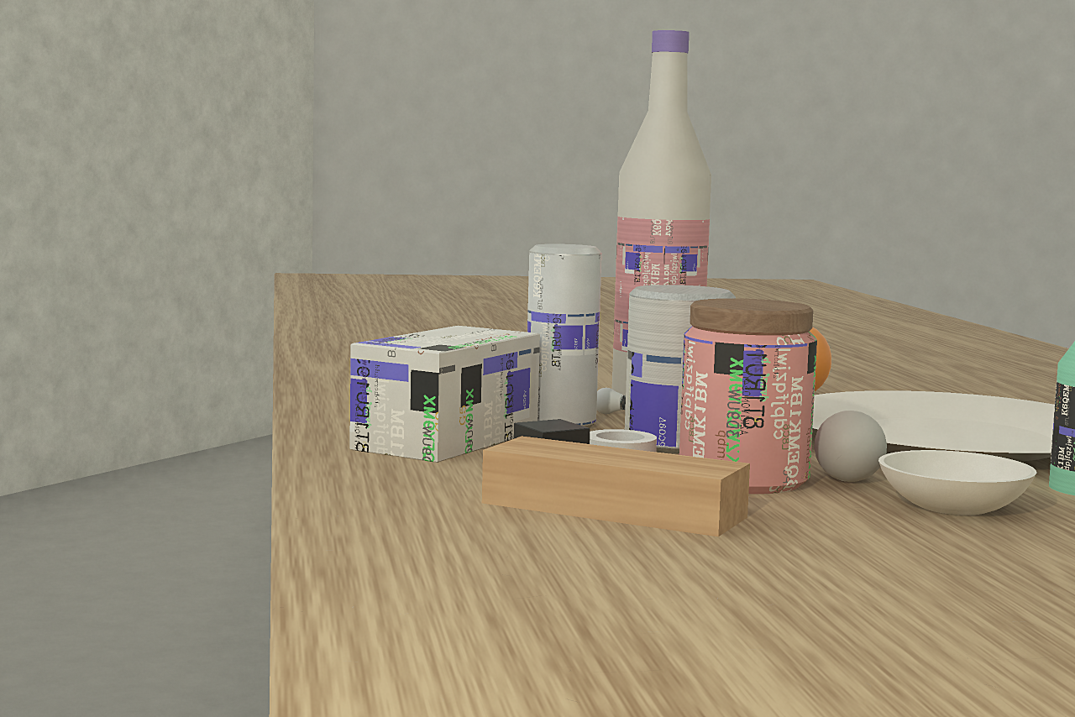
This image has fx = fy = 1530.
[request] Which is at less depth: the spot at pixel 1009,677 or the bowl @ 953,490? Format: JSON
[reply] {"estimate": "spot at pixel 1009,677"}
[request] I'm wondering how far the bulb @ 610,400 is from the ball @ 850,446. Use millimetres. No need to be exact. Format: JSON
[reply] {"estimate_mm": 272}
[request] Need to know if the ball @ 850,446 is further from the camera than the bulb @ 610,400. Format: JSON
[reply] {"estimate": false}
[request] Judging by depth only, is the plate @ 950,421 nearer to the viewer than the spot at pixel 610,248? Format: JSON
[reply] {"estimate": true}
[request] Need the closer of the spot at pixel 684,98 and the spot at pixel 610,150 to the camera. Format: JSON
[reply] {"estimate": "spot at pixel 684,98"}
